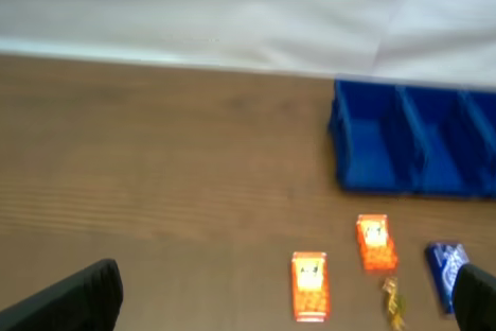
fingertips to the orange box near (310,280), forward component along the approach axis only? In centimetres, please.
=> approx. 21 centimetres
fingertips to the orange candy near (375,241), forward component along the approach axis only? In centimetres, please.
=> approx. 26 centimetres
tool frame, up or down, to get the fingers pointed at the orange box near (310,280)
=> down
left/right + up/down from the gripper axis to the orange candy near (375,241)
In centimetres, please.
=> 10 centimetres to the right, 20 centimetres down
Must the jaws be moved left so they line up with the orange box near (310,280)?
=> nope
